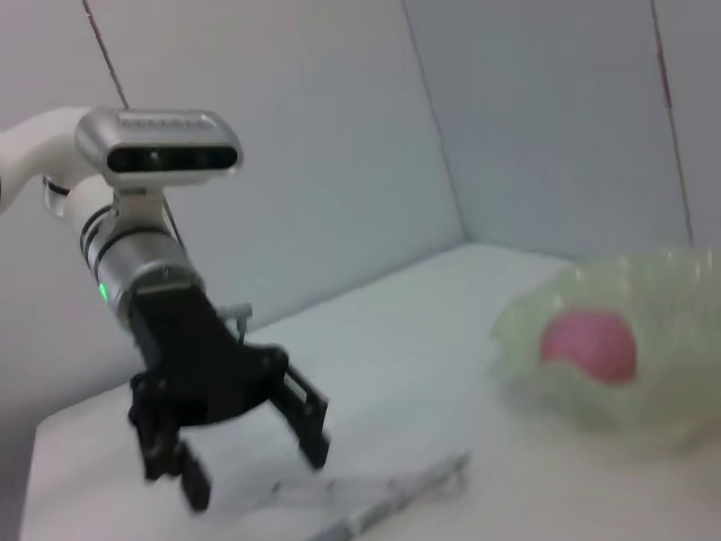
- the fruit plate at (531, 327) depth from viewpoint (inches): 20.7
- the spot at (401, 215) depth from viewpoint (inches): 36.2
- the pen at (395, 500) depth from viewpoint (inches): 16.8
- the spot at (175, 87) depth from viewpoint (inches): 30.8
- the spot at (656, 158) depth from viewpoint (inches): 23.7
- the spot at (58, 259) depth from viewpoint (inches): 30.0
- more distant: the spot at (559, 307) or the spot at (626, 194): spot at (626, 194)
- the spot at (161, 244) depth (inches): 18.1
